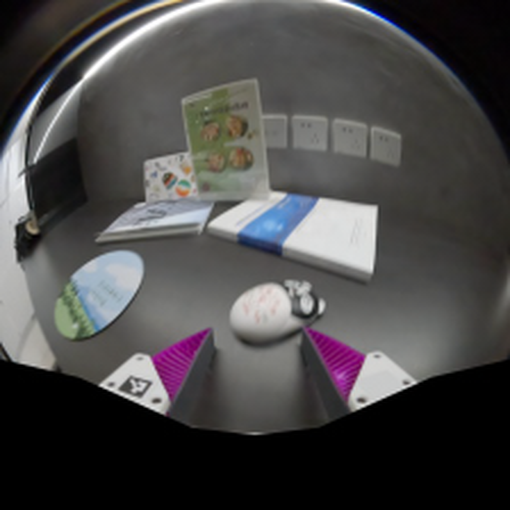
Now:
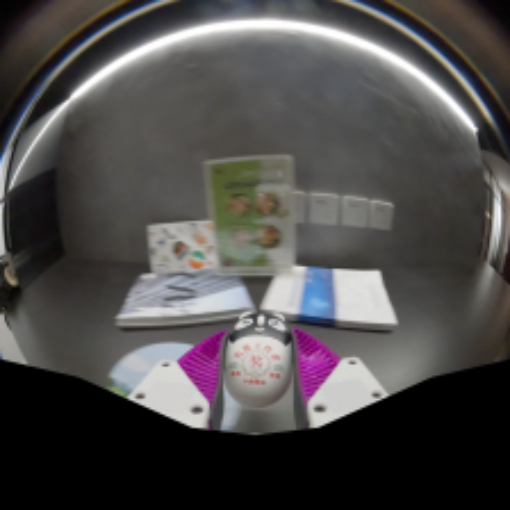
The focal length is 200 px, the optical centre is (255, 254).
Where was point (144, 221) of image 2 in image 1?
[143, 159]
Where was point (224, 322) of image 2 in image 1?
[176, 236]
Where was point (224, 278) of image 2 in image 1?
[199, 202]
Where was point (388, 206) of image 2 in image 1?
[393, 136]
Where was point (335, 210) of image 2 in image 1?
[324, 135]
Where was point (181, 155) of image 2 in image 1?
[170, 99]
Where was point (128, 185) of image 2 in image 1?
[132, 131]
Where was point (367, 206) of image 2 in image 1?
[366, 133]
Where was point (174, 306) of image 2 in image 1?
[141, 223]
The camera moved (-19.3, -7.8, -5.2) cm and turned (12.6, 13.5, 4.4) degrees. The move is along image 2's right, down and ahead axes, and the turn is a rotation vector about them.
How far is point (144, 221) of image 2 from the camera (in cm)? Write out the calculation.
Same point in image 1: (143, 159)
Lens distortion: too large to triangulate
Estimated depth ≈ 59.2 cm
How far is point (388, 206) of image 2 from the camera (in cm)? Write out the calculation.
Same point in image 1: (393, 136)
Lens distortion: too large to triangulate
Estimated depth ≈ 52.4 cm
